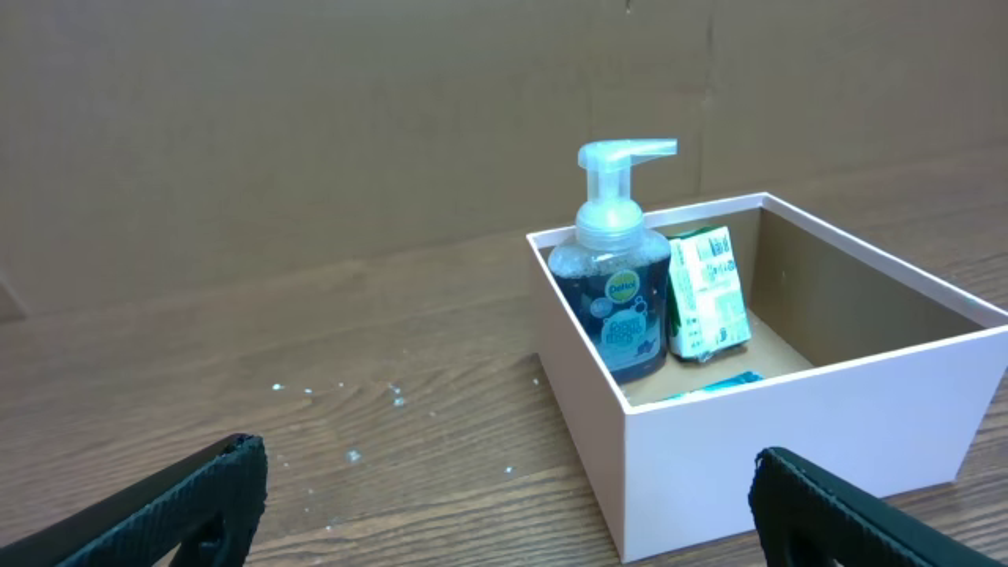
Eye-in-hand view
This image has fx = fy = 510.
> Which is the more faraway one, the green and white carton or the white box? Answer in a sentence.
For the green and white carton versus the white box, the deeper object is the green and white carton.
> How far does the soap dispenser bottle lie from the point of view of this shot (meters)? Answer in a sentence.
The soap dispenser bottle lies at roughly 0.316 m from the camera.
